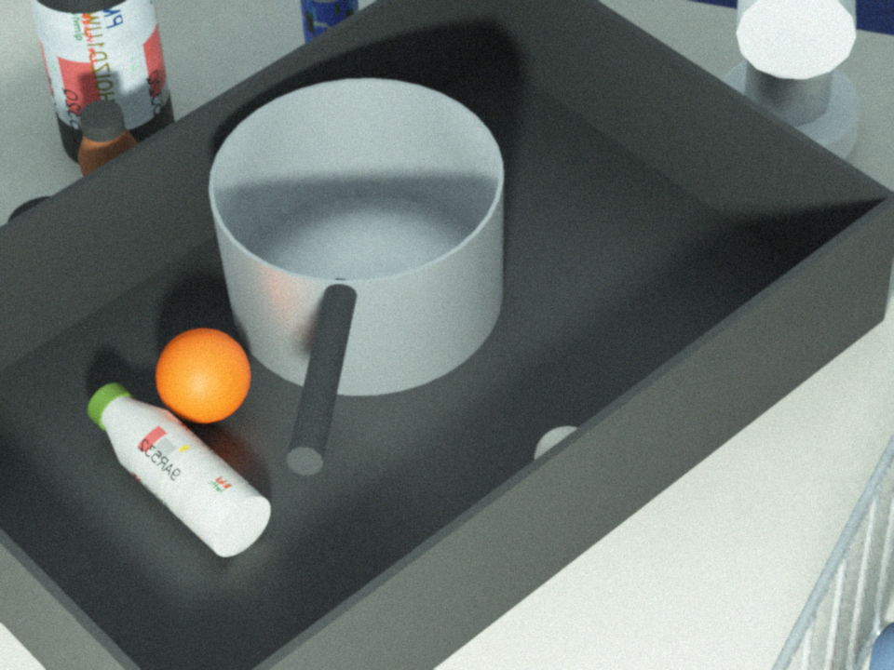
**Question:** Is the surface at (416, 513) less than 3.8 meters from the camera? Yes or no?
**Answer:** yes

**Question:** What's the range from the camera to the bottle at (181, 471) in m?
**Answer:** 1.50

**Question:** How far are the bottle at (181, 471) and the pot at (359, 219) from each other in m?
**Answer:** 0.29

